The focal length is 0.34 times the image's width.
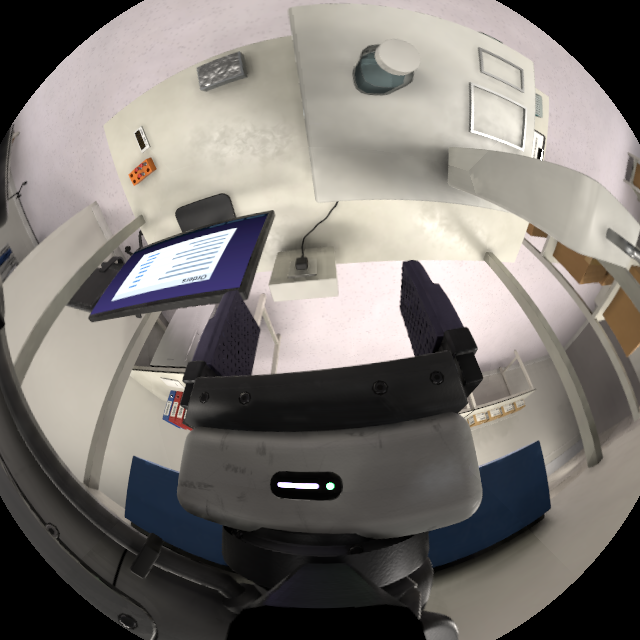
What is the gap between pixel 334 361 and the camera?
2.963 meters

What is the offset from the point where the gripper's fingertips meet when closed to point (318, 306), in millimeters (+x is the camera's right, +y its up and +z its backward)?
(-16, 122, -2064)

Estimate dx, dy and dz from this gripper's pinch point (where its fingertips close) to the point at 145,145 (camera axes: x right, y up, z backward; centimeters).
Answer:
(-56.1, 54.6, -25.1)

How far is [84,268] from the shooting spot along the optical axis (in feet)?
1.153

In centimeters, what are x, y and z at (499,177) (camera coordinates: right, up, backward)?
(20.7, 16.4, -15.4)

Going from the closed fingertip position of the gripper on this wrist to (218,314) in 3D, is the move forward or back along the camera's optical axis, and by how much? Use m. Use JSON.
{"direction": "back", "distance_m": 0.020}

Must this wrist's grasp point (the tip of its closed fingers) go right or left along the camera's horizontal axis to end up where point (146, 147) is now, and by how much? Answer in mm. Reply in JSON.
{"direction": "left", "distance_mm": 558}

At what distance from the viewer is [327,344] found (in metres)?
2.670

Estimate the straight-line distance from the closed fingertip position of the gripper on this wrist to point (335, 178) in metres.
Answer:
0.284

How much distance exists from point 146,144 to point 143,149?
0.071ft

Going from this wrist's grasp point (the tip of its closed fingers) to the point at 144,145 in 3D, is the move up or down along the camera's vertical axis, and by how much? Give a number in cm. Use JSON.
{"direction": "up", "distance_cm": 54.8}

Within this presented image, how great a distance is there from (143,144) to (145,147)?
15 mm

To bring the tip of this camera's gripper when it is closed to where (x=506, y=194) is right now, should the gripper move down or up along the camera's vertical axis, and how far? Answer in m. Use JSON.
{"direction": "up", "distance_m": 0.128}

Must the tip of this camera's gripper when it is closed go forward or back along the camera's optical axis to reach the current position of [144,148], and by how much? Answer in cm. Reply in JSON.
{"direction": "forward", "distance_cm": 25.8}

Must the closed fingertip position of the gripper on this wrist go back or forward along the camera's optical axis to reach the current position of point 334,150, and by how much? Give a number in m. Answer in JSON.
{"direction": "forward", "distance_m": 0.143}

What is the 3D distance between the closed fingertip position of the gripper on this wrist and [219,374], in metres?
0.072

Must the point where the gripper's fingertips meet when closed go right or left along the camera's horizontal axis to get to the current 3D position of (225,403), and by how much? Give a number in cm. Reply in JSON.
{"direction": "left", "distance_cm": 3.3}

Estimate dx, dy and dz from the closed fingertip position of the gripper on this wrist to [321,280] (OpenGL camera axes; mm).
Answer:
(3, 97, -476)

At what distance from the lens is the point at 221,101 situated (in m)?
0.347
